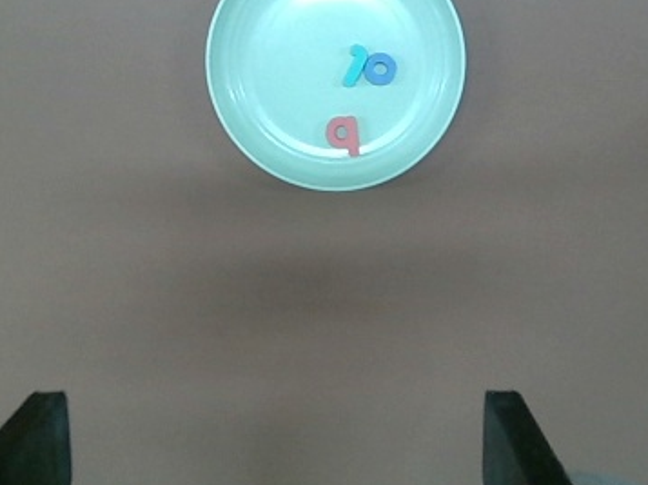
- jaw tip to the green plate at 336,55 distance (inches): 16.2
